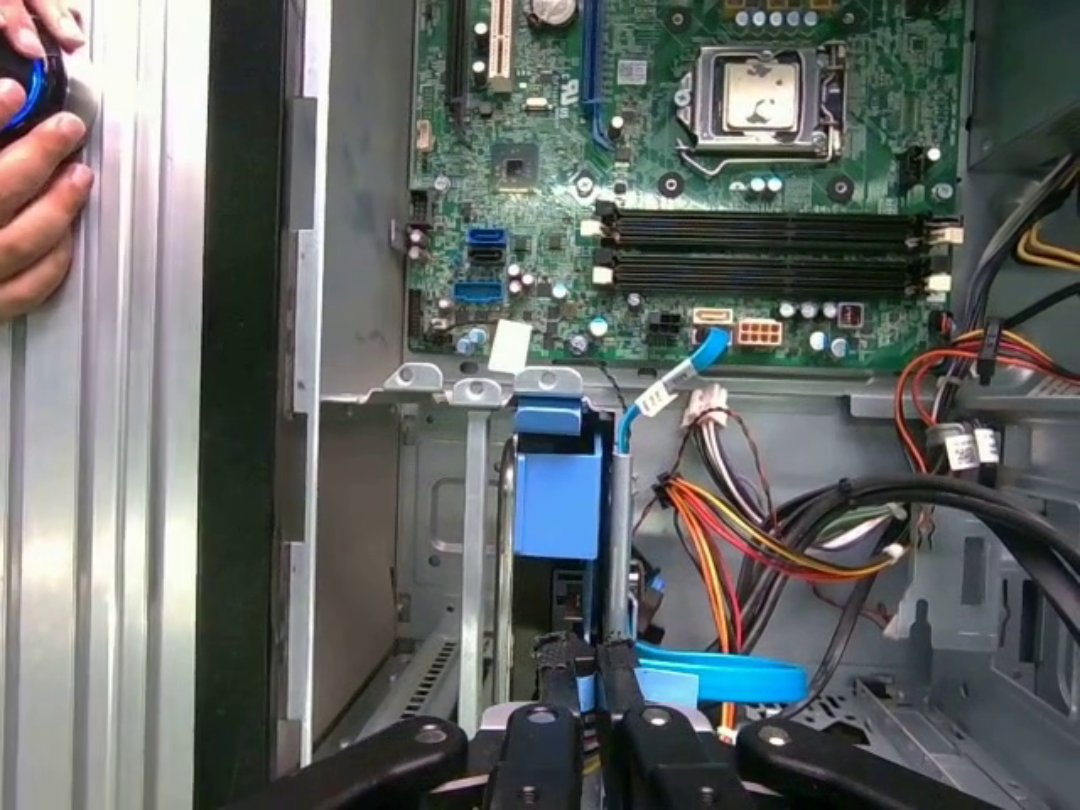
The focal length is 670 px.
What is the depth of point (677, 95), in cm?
30.3
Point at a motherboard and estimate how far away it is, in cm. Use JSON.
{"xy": [647, 176], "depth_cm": 30.7}
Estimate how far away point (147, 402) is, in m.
0.35
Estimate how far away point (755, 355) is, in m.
0.31
